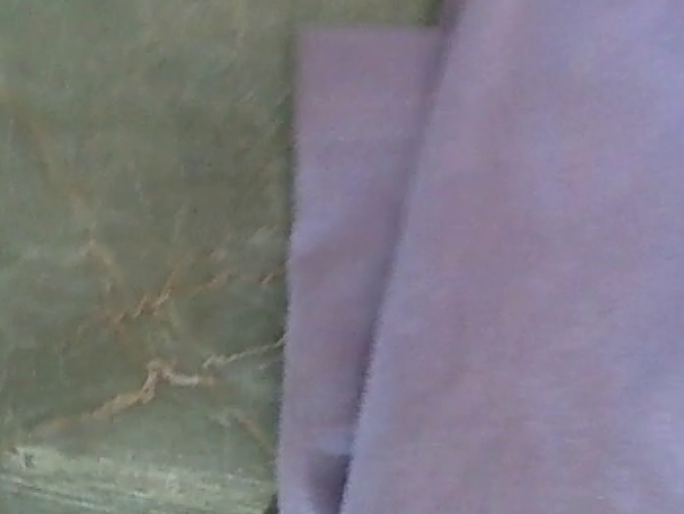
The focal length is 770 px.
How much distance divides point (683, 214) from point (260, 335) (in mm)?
96

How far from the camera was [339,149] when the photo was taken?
0.537 ft

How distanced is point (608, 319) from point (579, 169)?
34 millimetres

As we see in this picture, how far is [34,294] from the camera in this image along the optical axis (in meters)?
0.162

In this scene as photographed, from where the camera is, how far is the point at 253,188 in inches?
6.43

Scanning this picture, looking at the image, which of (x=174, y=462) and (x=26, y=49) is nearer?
(x=26, y=49)

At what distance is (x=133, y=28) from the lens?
15.4cm

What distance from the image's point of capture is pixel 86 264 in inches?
6.39

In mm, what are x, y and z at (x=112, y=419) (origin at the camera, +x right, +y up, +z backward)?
(-50, -35, -170)

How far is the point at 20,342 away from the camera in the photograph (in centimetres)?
16.4

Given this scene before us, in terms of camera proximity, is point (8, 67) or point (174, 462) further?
point (174, 462)

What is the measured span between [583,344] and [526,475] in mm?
32

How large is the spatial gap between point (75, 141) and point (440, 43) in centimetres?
7.7

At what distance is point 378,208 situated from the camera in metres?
0.167

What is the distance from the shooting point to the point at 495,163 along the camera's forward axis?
16.5cm

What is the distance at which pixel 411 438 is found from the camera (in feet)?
0.539

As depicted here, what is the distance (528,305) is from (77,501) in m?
0.108

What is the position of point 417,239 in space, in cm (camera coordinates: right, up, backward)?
(1.7, 0.4, -16.7)

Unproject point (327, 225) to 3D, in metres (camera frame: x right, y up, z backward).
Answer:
(-0.003, 0.007, -0.167)

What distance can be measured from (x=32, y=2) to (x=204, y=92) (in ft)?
0.116
